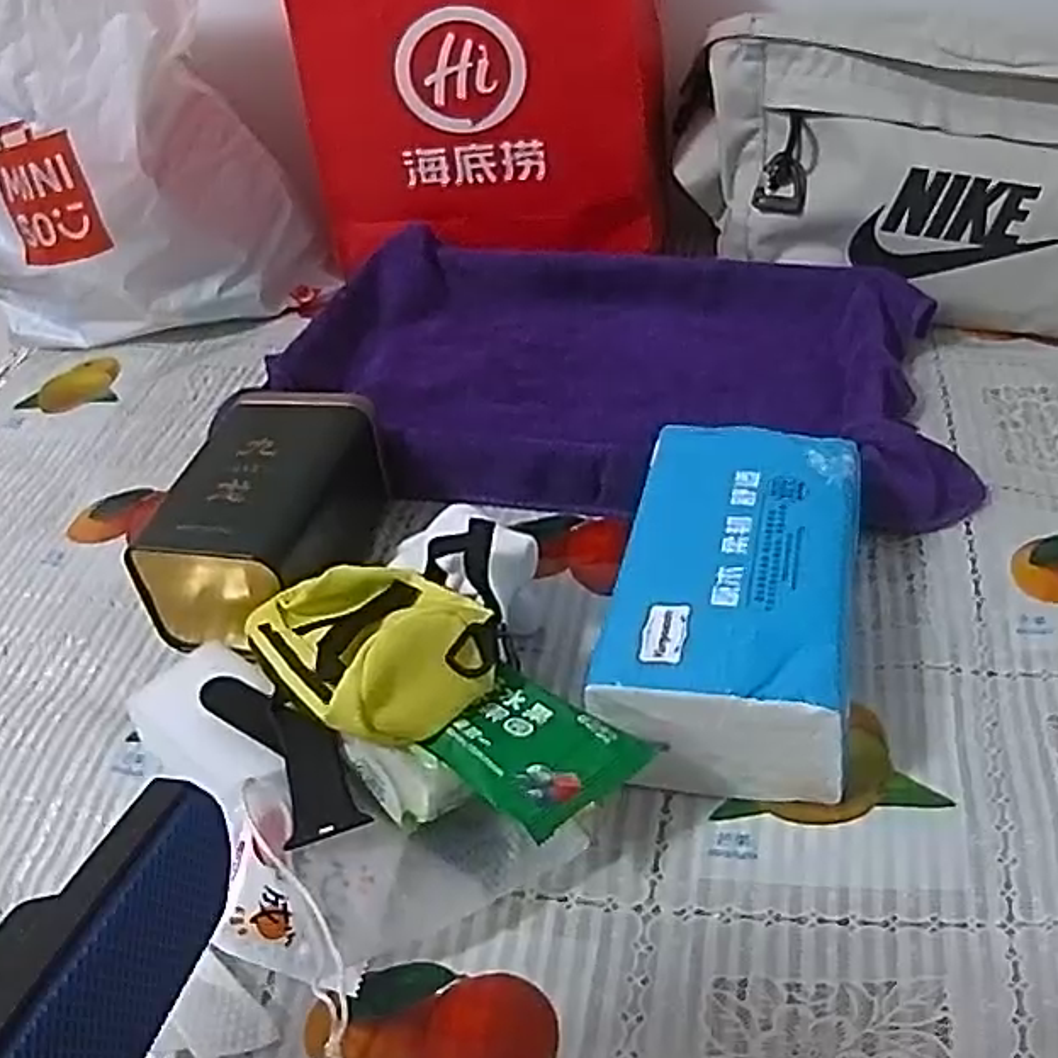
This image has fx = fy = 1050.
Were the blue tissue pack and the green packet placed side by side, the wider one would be the blue tissue pack.
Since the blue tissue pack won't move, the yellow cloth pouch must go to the right in the image to meet it.
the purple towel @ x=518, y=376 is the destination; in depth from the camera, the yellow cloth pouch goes farther
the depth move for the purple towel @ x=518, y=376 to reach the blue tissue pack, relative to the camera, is closer
